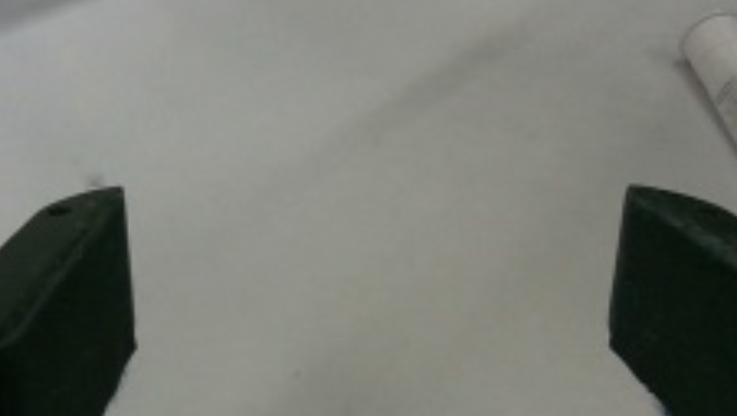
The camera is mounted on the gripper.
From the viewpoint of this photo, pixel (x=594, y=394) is 19 cm away.
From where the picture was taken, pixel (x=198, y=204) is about 21 cm away.
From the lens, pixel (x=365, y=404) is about 18 cm away.
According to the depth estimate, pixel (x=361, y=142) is 24 cm from the camera.
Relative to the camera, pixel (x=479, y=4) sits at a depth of 32 cm.
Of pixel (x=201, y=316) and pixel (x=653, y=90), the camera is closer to pixel (x=201, y=316).
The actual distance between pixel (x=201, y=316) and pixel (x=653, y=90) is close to 21 cm.
